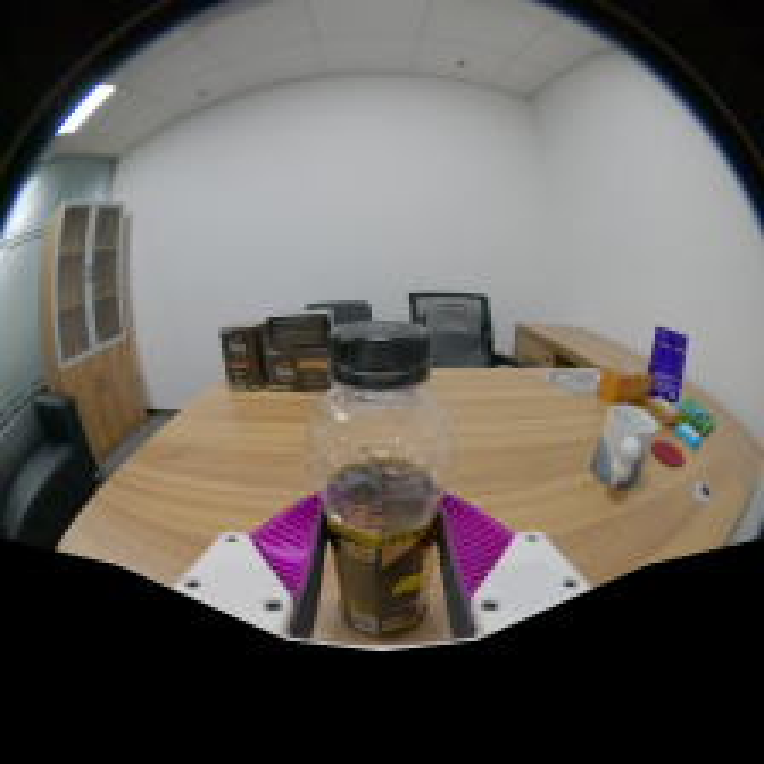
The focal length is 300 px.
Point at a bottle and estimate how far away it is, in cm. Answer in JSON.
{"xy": [380, 441], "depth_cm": 9.6}
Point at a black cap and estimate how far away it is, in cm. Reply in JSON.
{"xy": [363, 353], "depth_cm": 9.4}
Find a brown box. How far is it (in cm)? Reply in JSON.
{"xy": [243, 342], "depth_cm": 60.6}
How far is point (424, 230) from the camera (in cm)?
162.3
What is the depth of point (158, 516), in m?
0.258
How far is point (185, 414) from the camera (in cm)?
52.5
